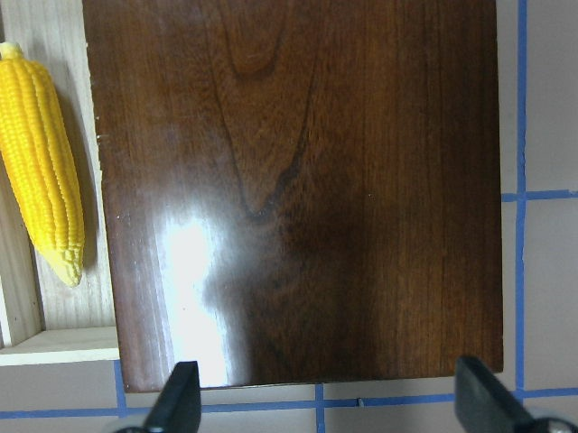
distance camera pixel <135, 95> 26.7 cm.
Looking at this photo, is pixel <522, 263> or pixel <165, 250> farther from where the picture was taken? Pixel <522, 263>.
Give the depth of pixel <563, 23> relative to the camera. 46.0 cm.
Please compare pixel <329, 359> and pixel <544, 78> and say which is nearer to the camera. Pixel <329, 359>.
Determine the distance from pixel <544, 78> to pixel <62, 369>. 65.7 cm.
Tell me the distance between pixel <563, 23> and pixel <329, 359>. 45.1 cm.
